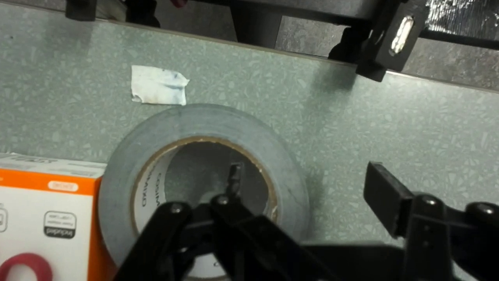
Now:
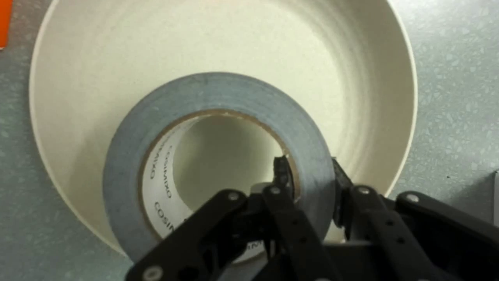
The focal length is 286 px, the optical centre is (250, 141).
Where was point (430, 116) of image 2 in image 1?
out of view
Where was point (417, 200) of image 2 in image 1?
on the gripper
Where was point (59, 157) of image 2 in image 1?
out of view
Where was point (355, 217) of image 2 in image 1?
on the gripper
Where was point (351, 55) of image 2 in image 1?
out of view
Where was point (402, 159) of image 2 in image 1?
out of view
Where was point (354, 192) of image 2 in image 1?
on the gripper
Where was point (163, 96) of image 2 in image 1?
moved
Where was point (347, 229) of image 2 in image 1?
on the gripper
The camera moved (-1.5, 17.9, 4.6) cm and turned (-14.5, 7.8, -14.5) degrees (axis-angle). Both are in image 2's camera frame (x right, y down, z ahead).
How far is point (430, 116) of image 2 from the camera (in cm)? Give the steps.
Match in image 1: out of view, so can't triangulate
Depth by eye ≈ 23.3 cm
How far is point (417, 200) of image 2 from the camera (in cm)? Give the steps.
Match in image 1: it moves with the camera, so can't triangulate
Depth by eye ≈ 11.7 cm
